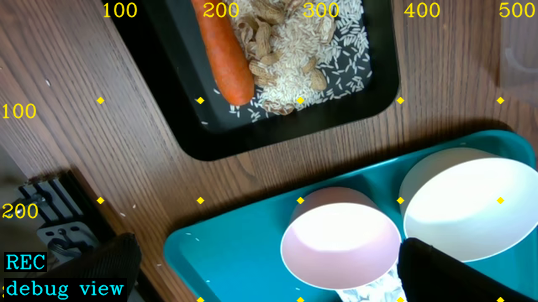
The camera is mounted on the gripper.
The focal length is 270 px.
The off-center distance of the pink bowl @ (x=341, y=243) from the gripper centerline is 3.4 inches to the right.
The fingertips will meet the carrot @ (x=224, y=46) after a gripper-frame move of 1.4 inches to the left, 2.1 inches up and 6.1 inches forward.
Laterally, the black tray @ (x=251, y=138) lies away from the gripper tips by 0.6 inches to the left.
